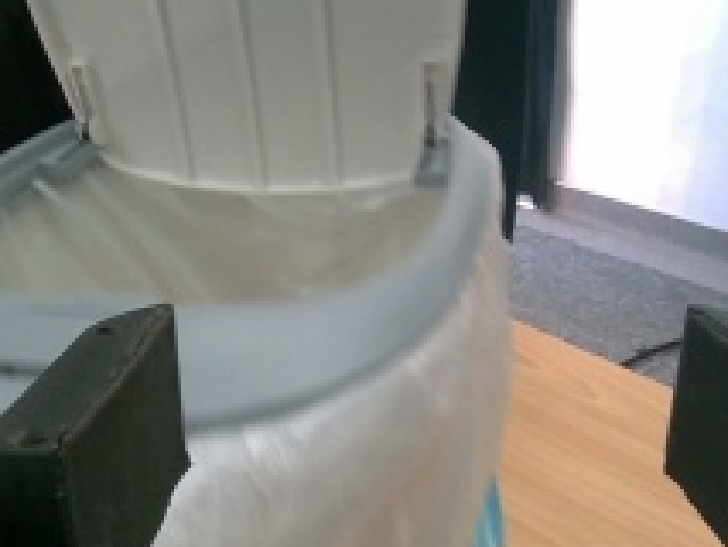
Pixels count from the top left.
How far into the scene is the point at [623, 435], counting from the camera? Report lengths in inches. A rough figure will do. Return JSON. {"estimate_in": 19}
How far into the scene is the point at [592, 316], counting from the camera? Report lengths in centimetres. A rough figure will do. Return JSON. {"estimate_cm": 165}
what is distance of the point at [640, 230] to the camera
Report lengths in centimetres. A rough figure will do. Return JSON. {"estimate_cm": 190}
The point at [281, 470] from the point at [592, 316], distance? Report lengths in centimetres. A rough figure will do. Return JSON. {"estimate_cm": 158}
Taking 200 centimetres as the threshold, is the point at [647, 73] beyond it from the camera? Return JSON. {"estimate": false}
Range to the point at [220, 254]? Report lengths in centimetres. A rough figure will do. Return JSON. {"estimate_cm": 33}
